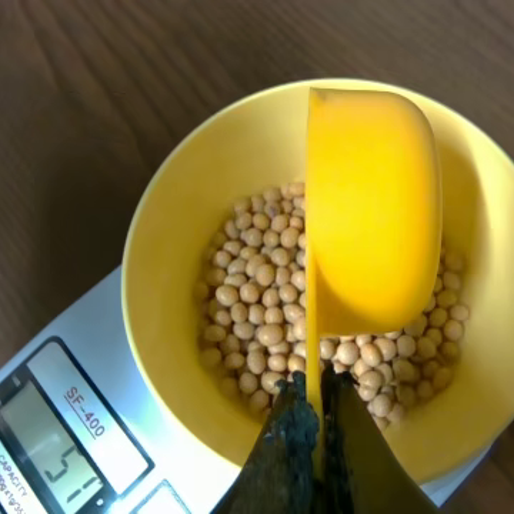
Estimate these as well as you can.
To aim at the small yellow scoop at (373, 177), must I shift up or down in what my camera sees?
a. down
b. up
b
What vertical jog, in the gripper frame, puts the fingertips in line with the pale-yellow bowl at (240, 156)?
a. 3.6 centimetres down
b. 3.6 centimetres up
b
Give me the fingertip distance to the white scale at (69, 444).
a. 12.7 centimetres
b. 38.4 centimetres
c. 7.3 centimetres
d. 22.1 centimetres
a
From the fingertips, how far forward (along the gripper axis) is the pale-yellow bowl?
a. 69.8 centimetres
b. 34.7 centimetres
c. 17.2 centimetres
d. 8.6 centimetres
d
